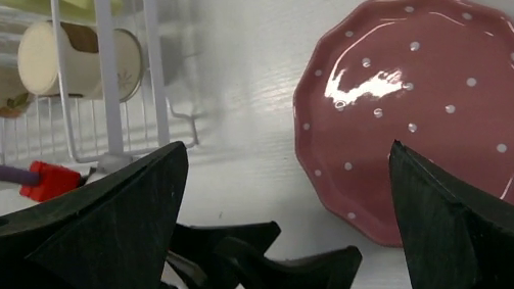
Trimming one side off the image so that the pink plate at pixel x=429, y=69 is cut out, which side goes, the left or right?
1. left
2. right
2
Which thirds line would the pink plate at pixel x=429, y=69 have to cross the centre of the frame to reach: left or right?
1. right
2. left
2
